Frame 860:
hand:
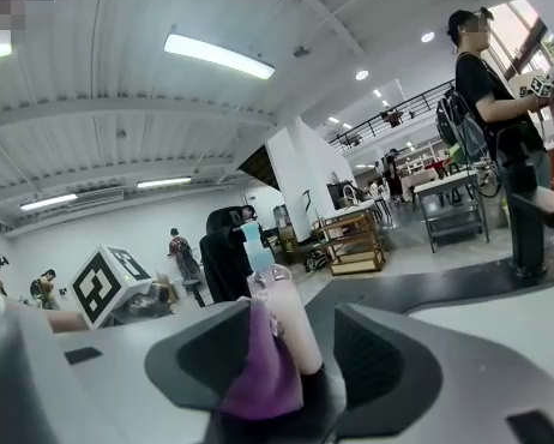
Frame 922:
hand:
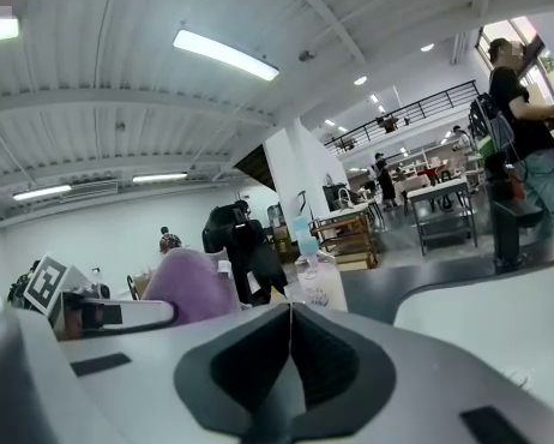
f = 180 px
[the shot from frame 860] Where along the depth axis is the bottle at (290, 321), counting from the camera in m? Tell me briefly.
Depth: 0.17 m.
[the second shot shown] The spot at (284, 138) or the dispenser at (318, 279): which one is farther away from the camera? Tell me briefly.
Farther: the spot at (284, 138)
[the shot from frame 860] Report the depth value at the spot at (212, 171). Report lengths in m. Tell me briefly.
About 4.73 m from the camera.
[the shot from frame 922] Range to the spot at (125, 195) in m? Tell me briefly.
Approximately 3.66 m.
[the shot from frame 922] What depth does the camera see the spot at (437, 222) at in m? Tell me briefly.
Around 1.84 m.
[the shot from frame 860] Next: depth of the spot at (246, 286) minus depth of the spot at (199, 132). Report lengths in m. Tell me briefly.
Just about -1.70 m.
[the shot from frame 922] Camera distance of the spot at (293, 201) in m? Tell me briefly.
3.73 m from the camera.
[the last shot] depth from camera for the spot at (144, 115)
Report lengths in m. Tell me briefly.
Somewhere near 2.05 m.
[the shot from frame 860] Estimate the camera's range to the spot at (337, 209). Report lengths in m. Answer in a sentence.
It's 3.19 m away.
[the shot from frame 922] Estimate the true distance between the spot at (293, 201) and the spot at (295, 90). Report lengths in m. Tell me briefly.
Just about 2.09 m.
